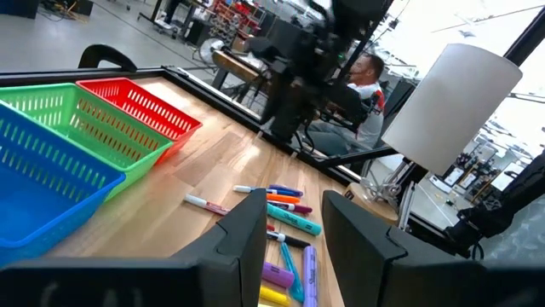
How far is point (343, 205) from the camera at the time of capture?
90mm

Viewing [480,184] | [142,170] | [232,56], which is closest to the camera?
[142,170]

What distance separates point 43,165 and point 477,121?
698 millimetres

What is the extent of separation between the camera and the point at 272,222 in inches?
17.26

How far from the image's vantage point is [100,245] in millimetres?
255

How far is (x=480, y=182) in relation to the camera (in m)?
4.010

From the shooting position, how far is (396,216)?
0.681 metres

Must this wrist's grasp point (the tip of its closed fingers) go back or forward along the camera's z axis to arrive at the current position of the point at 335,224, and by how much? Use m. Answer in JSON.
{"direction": "back", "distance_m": 0.019}

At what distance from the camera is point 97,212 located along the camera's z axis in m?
0.282

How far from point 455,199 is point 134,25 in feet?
19.069

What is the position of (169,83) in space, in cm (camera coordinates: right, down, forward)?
(-28.1, -19.3, 73.9)

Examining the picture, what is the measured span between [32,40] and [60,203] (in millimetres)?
3158

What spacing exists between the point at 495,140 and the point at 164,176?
15.769 ft

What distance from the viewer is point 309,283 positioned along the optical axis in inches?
13.29

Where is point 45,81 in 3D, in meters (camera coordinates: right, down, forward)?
(-0.341, -0.110, 0.406)

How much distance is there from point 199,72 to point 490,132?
4.361 meters

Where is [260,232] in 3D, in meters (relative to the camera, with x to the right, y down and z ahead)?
(-0.004, 0.023, 0.081)

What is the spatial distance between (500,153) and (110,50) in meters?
4.861

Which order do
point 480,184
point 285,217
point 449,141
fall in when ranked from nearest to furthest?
1. point 285,217
2. point 449,141
3. point 480,184

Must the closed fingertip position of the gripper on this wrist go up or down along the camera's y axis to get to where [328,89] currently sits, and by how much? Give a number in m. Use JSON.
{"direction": "up", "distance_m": 0.100}

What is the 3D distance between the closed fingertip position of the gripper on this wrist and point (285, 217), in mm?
349

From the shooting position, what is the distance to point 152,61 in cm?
350.8

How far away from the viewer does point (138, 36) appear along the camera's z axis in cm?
426.1

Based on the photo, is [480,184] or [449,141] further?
[480,184]

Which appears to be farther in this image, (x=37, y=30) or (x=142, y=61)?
(x=142, y=61)

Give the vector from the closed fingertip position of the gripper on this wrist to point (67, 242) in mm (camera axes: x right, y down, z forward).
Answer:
(-193, 58, 131)

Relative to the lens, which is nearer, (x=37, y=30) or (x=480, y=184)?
(x=37, y=30)
